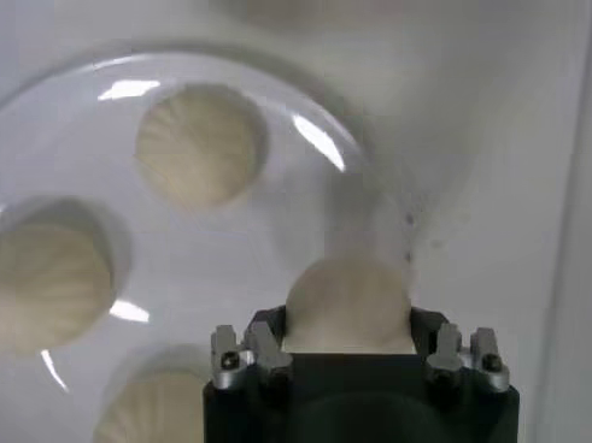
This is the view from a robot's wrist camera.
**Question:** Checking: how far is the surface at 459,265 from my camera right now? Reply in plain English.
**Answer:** The depth of the surface at 459,265 is 0.354 meters.

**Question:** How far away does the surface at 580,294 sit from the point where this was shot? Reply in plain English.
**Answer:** From where the picture was taken, the surface at 580,294 is about 0.313 meters away.

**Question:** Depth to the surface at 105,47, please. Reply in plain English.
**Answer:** In this image, the depth of the surface at 105,47 is roughly 0.310 meters.

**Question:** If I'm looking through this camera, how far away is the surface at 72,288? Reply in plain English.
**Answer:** The surface at 72,288 sits 0.288 meters from the camera.

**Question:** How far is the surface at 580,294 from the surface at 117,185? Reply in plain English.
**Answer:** Taking depth into account, the surface at 580,294 and the surface at 117,185 are 0.386 meters apart.

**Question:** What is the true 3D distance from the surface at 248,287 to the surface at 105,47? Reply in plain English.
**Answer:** The distance from the surface at 248,287 to the surface at 105,47 is 0.214 meters.

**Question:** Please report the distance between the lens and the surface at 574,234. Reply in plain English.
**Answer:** The depth of the surface at 574,234 is 0.315 meters.

